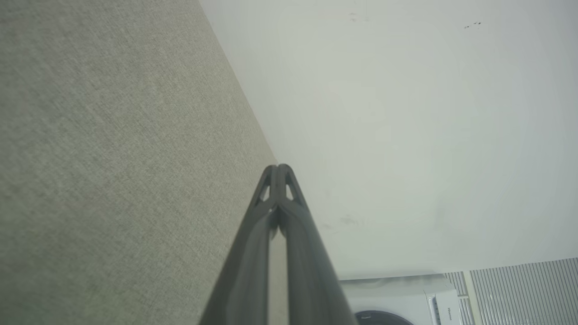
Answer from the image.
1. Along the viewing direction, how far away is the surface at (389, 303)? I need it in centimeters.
107.9 cm.
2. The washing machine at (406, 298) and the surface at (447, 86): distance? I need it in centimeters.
104.9 cm.
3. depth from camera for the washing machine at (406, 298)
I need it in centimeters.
108.4 cm.
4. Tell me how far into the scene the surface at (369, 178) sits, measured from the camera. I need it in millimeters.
787 mm.
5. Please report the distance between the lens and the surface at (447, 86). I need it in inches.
23.1 in.
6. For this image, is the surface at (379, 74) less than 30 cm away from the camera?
No.
